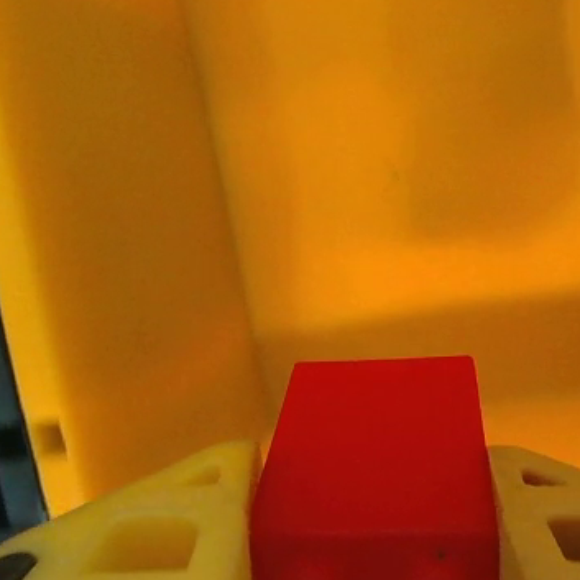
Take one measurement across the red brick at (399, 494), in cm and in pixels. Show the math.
Physical size: about 2.8 cm
Opposite edges: (253, 494), (495, 494)
Size in the image = 495 - 253 = 242 px
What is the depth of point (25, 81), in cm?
11.4
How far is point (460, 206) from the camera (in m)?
0.17
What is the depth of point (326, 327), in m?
0.18
